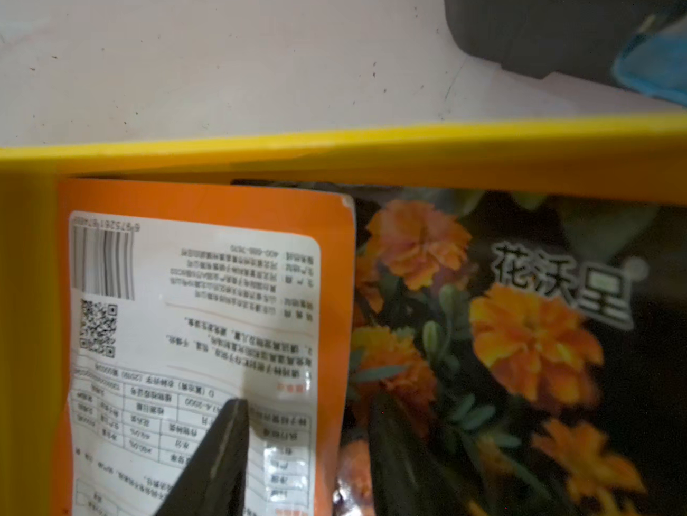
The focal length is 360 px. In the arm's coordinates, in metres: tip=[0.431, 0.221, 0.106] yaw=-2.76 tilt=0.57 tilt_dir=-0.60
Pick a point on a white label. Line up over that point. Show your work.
White label: at (195, 325)
Spot straight below the gripper: (307, 417)
Error right in the picture ≈ -0.033 m
Error up in the picture ≈ 0.021 m
Picture right, in the arm's axes = (cos(yaw), sin(yaw)) = (cos(-2.76), sin(-2.76)) = (-0.928, -0.372)
Picture up, in the arm's axes = (-sin(yaw), cos(yaw)) = (0.372, -0.928)
Move = error right × picture right + error up × picture up = -0.033 × (-0.928, -0.372) + 0.021 × (0.372, -0.928) = (0.038, -0.007) m
New position = tip + move = (0.431, 0.221) + (0.038, -0.007) = (0.469, 0.214) m
Length of the move = √(0.038² + (-0.007)²) = 0.039 m
Already lined up (within 0.02 m)? 0.039 ≥ 0.02, so no
